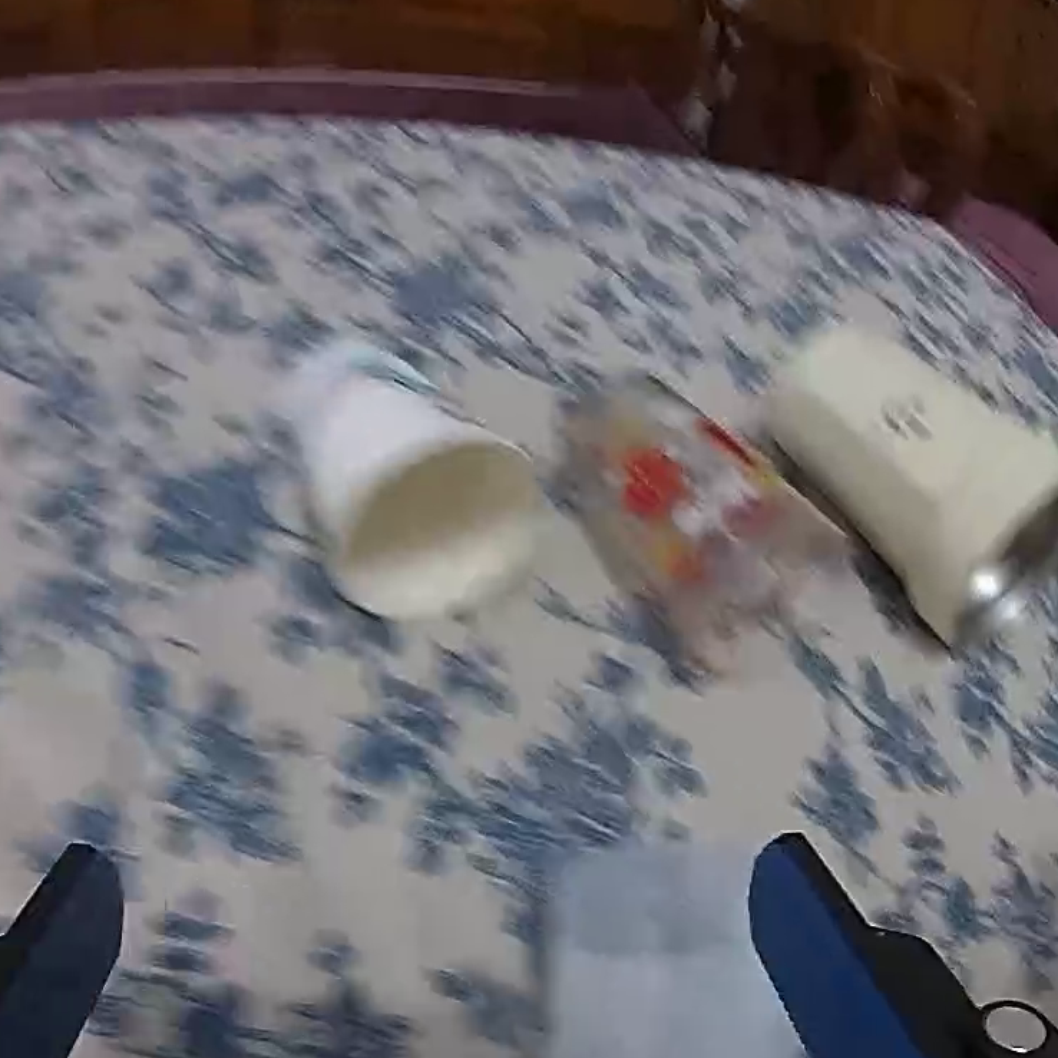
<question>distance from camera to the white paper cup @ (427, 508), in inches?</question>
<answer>10.8 in</answer>
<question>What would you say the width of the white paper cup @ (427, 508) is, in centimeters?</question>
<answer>6.6 cm</answer>
